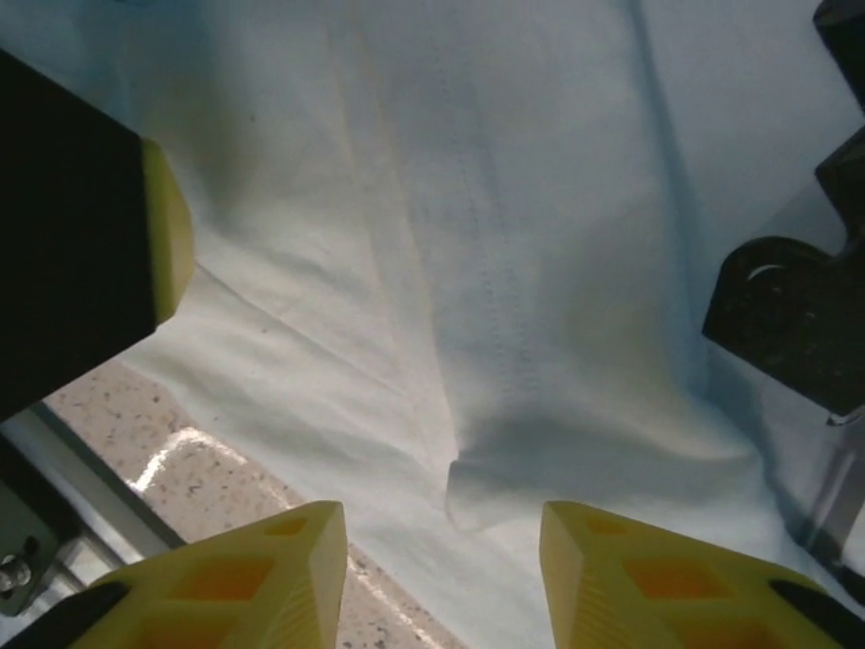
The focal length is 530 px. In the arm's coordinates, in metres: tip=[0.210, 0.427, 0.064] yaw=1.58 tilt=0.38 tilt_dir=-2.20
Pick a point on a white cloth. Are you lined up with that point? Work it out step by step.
White cloth: at (473, 208)
Going straight down, the gripper lands at: (498, 421)
Offset right in the picture ≈ -0.007 m
Offset up in the picture ≈ 0.054 m
Picture right, in the arm's axes = (cos(yaw), sin(yaw)) = (cos(1.58), sin(1.58)) = (-0.009, 1.000)
Picture up, in the arm's axes = (-sin(yaw), cos(yaw)) = (-1.000, -0.009)
Move = offset right * picture right + offset up * picture up = -0.007 * (-0.009, 1.000) + 0.054 * (-1.000, -0.009) = (-0.054, -0.007) m
New position = tip + move = (0.210, 0.427) + (-0.054, -0.007) = (0.156, 0.420) m
Distance to move = sqrt((-0.054)^2 + (-0.007)^2) = 0.054 m
Lined up (within 0.02 m)? 0.054 >= 0.02, so no
